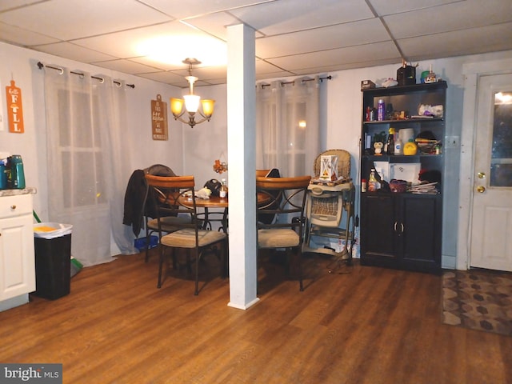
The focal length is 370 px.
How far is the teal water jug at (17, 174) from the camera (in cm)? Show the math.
Edge pixels: (17, 154), (19, 189)
Physical size: about 27.7 cm
Size in pixels = sqrt((19 - 17)^2 + (189 - 154)^2) = 35 px
Depth = focal length * physical size / size in pixels = 370 * 27.7 / 35 = 292.8 cm
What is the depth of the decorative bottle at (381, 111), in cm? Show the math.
Edge pixels: (381, 99), (380, 121)
Physical size: about 24.1 cm
Size in pixels = sqrt((381 - 380)^2 + (121 - 99)^2) = 22 px
Depth = focal length * physical size / size in pixels = 370 * 24.1 / 22 = 405.3 cm
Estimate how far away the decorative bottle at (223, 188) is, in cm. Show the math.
Edge pixels: (224, 178), (223, 197)
Physical size: about 20.5 cm
Size in pixels = sqrt((224 - 223)^2 + (197 - 178)^2) = 19 px
Depth = focal length * physical size / size in pixels = 370 * 20.5 / 19 = 399.2 cm
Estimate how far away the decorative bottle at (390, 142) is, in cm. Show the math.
Edge pixels: (391, 127), (389, 154)
Physical size: about 29.7 cm
Size in pixels = sqrt((391 - 389)^2 + (154 - 127)^2) = 27 px
Depth = focal length * physical size / size in pixels = 370 * 29.7 / 27 = 407.0 cm
